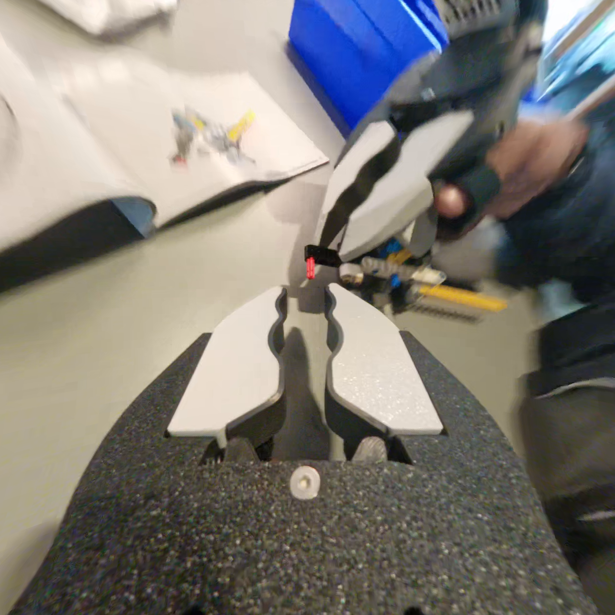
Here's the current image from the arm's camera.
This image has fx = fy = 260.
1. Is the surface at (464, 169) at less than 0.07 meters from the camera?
no
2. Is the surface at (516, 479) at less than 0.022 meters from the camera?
no
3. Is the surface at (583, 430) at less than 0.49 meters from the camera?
yes
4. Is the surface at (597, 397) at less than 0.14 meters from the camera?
no
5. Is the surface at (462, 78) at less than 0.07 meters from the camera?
no
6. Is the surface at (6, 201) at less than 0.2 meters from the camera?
yes
